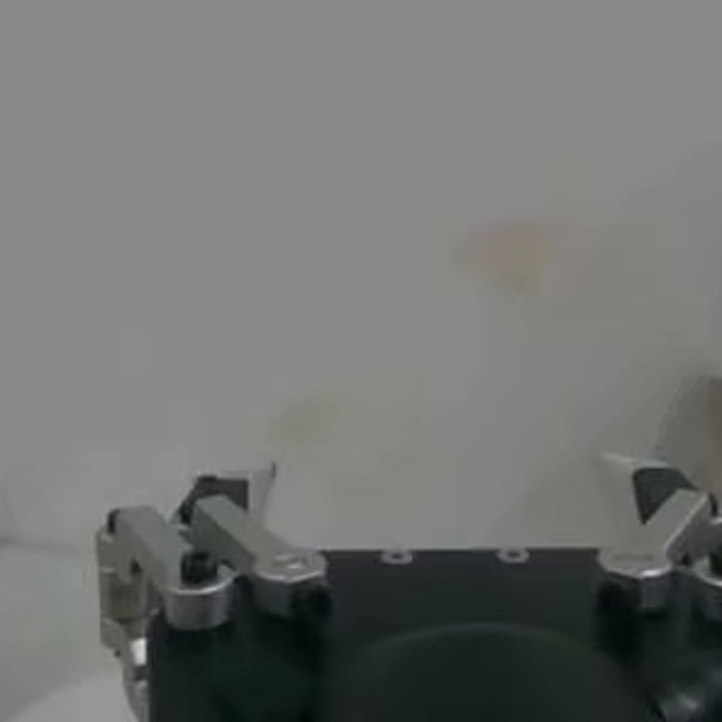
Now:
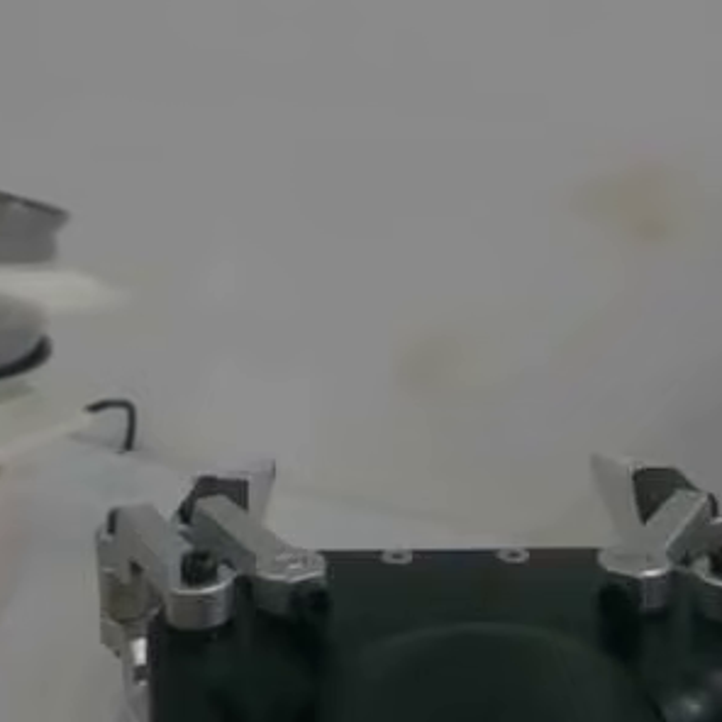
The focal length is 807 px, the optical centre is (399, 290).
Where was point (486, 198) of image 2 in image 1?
[350, 260]
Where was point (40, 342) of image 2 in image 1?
out of view
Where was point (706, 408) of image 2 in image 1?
[576, 459]
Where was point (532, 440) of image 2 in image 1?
[407, 501]
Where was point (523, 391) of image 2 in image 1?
[395, 452]
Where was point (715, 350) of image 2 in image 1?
[582, 401]
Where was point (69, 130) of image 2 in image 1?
out of view
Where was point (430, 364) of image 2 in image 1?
[300, 429]
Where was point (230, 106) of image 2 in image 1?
[85, 172]
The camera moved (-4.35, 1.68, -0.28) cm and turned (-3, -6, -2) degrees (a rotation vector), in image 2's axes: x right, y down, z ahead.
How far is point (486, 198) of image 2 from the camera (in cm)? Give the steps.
In image 1: (350, 260)
Lens distortion: small
Corrected for the turn = (350, 260) rotated by (3, 6, 2) degrees = (436, 217)
Shift in x = 436 − 486 = -50 px
Pixels from centre = 436 − 399 = 37 px
Depth = (focal length × move right − pixels from centre × move ahead) / shift = (807 × (-4.35) − 37 × (-0.28)) / (-50) = (-3510.45 − (-10.36)) / (-50) = -3500.09 / (-50) = 70.0 cm
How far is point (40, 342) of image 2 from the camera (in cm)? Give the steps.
In image 1: out of view, so can't triangulate
Estimated depth ≈ 40.9 cm
